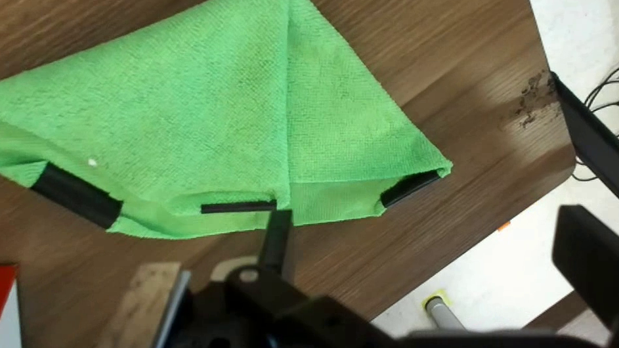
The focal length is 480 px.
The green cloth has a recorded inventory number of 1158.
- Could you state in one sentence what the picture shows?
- The picture shows a folded green cloth with black strips on a brown wood-grain surface, seen from a camera mounted near a dark gripper.
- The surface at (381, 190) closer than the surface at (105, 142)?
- no
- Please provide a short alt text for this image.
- Green cloth with black strips lying on a brown wood-grain tabletop.
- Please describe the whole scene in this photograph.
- A bright green cloth, partly folded and with several black strips along its edge, lies on a dark brown wood-grain surface. Dark parts of a gripper appear at the bottom and right of the view. Beyond the edge of the surface, a pale floor and some thin black cables are visible.
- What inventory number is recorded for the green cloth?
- Inventory number 1158.
